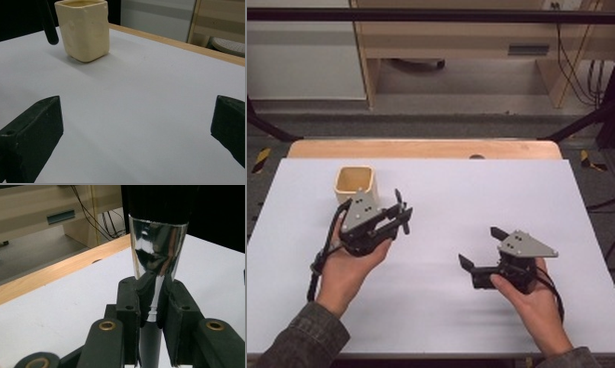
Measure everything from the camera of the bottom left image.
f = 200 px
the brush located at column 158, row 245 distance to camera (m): 0.068
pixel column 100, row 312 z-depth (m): 0.332
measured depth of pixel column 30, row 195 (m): 1.278
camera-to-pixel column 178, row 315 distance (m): 0.075
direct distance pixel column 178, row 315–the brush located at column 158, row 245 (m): 0.028
